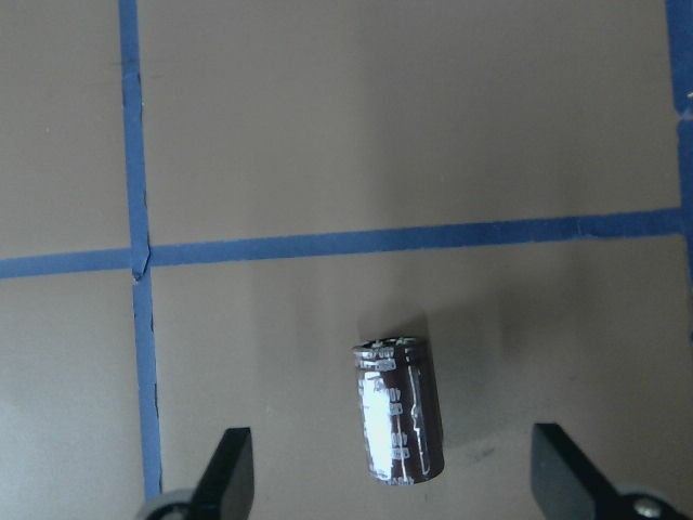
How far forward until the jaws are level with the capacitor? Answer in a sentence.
The remaining forward travel before the fingers are even with the capacitor is 2.4 cm.
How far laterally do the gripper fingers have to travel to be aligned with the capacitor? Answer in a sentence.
The lateral shift required before the jaws line up with the capacitor is 0.5 cm to the right.
